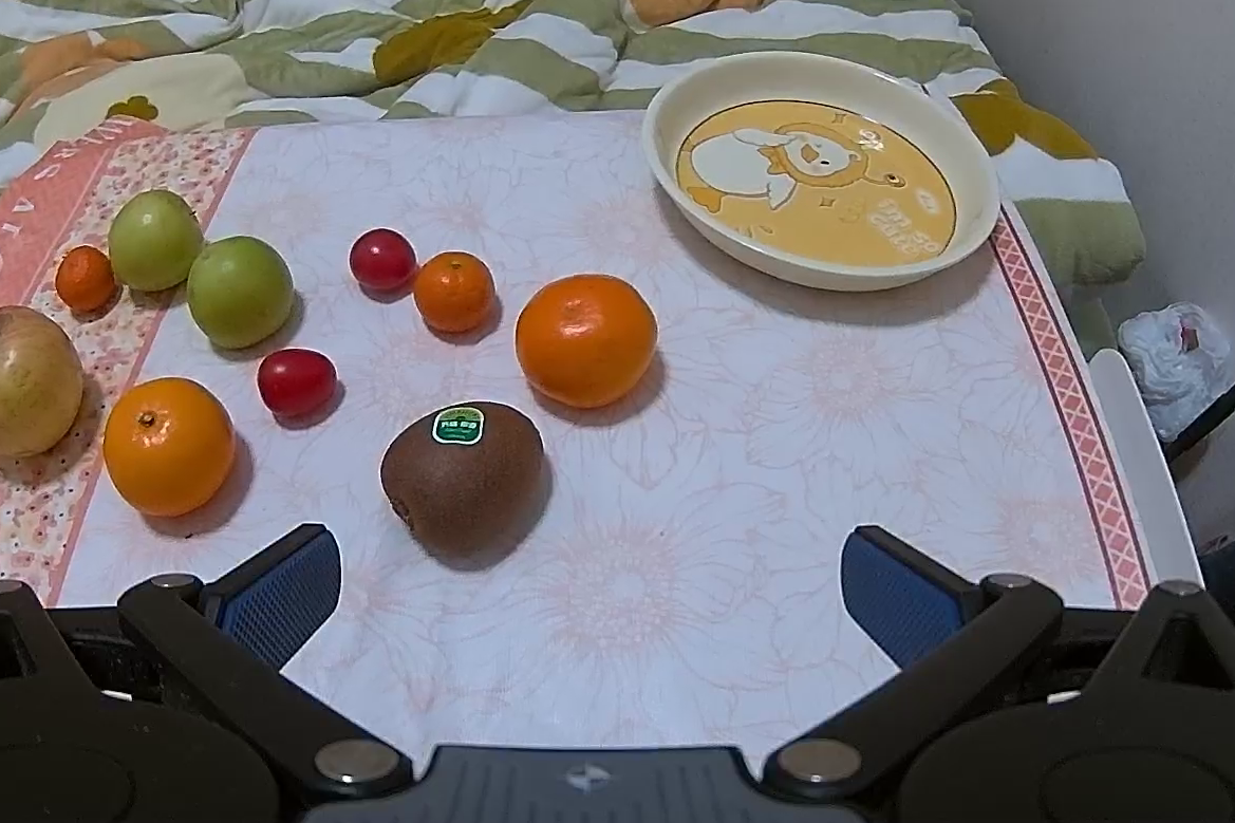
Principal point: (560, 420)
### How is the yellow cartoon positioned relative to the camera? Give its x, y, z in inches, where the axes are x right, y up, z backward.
(5.4, 4.1, -17.2)

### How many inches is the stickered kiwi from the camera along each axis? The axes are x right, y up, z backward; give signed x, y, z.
(-1.7, -1.9, -10.9)

